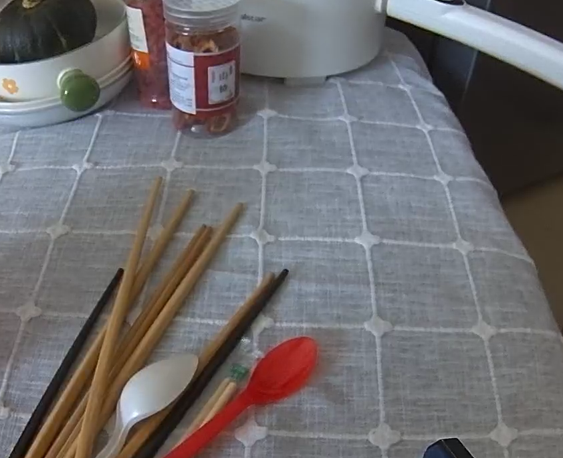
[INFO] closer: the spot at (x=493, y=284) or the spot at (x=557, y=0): The spot at (x=493, y=284).
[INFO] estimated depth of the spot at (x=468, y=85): 22.7 inches.
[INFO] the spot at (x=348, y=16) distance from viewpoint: 16.4 inches.
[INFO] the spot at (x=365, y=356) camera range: 10.5 inches.
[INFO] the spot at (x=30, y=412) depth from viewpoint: 8.7 inches.
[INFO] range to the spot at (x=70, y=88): 13.1 inches.
